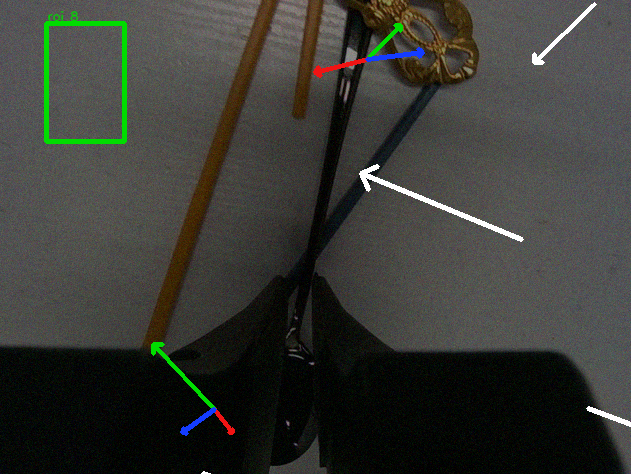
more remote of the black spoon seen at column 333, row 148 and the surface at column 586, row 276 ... the surface at column 586, row 276
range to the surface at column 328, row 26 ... 12 cm
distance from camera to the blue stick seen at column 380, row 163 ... 14 cm
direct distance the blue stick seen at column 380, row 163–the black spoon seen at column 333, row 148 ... 2 cm
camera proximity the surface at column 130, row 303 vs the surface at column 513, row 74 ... the surface at column 513, row 74
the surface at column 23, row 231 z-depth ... 15 cm
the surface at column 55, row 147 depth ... 13 cm
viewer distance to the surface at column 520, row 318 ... 17 cm
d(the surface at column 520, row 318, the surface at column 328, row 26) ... 14 cm
